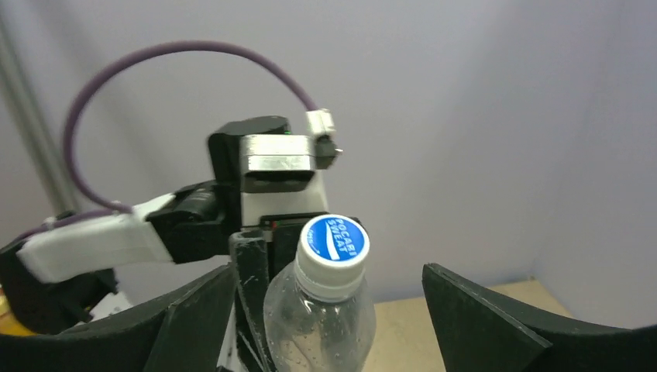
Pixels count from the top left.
How much distance separates the camera from the surface at (474, 211)?
(A) 0.782 meters
(B) 0.424 meters
Answer: (A)
Estimate the camera's range to the surface at (357, 105).
(A) 0.164 meters
(B) 0.407 meters
(C) 0.258 meters
(D) 0.642 meters
Answer: (D)
Find which of the surface at (534, 25) and the surface at (34, 18) lies farther from the camera.
(A) the surface at (34, 18)
(B) the surface at (534, 25)
Answer: (B)
Please report the distance between the lens and the surface at (349, 163).
(A) 1.387 meters
(B) 2.790 meters
(C) 0.690 meters
(D) 0.343 meters
Answer: (C)
What's farther from the viewpoint: the surface at (295, 139) or the surface at (230, 16)?
(A) the surface at (295, 139)
(B) the surface at (230, 16)
Answer: (B)
Calculate the distance from the surface at (534, 25) to the surface at (295, 139).
(A) 0.178 meters
(B) 1.235 meters
(C) 0.339 meters
(D) 0.647 meters
Answer: (D)
